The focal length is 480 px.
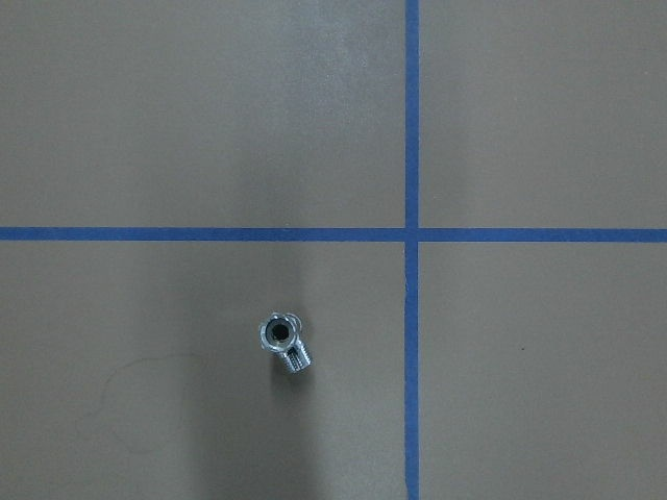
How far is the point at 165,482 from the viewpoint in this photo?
1.152 feet

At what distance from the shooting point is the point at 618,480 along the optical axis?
34.6 cm

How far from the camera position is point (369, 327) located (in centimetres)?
35.4

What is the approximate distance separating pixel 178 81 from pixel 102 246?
0.137 metres

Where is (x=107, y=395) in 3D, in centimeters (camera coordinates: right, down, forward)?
(-16.7, 10.9, 35.5)

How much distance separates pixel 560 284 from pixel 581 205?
0.061 meters

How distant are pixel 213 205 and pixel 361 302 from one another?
132 mm

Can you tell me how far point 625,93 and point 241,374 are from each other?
35.5cm

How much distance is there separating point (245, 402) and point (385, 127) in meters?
0.229

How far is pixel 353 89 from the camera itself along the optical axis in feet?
1.191

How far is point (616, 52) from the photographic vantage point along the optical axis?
360 mm

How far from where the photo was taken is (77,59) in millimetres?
368

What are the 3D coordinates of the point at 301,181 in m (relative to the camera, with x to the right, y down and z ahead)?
(-0.024, -0.050, 0.360)

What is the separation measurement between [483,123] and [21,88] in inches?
13.89

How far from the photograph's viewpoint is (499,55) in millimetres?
362

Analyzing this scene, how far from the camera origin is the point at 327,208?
35.9 centimetres

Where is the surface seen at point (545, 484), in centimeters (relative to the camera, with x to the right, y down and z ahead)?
(15.3, 17.1, 34.6)

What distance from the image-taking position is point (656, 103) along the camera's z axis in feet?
1.174
